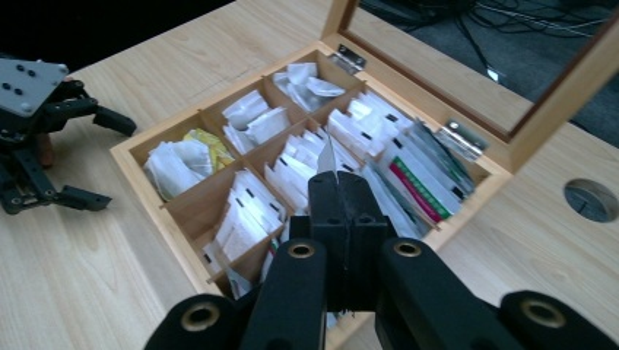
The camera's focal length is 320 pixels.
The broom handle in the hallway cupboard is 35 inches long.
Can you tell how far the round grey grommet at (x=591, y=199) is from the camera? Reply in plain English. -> It's about 32.0cm away.
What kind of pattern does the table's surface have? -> The table's surface has a light wood-grain pattern.
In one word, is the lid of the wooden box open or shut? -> Open
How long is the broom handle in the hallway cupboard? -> The broom handle in the hallway cupboard is 35 inches long.
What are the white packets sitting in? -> The white packets are in the compartments of a wooden box.
